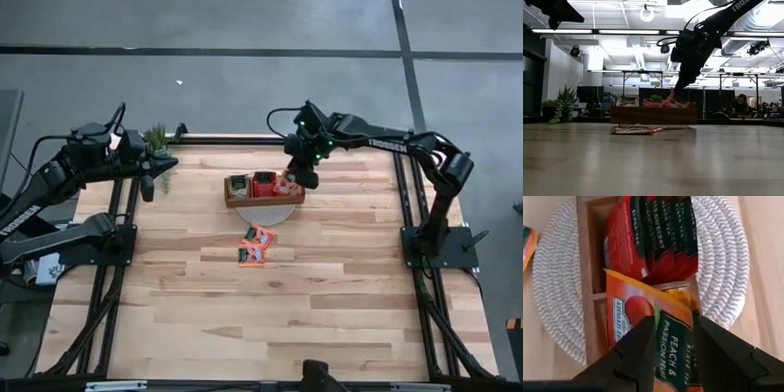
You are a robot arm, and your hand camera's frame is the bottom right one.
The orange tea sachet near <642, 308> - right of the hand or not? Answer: Nope.
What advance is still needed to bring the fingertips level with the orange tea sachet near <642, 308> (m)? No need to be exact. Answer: 0.04
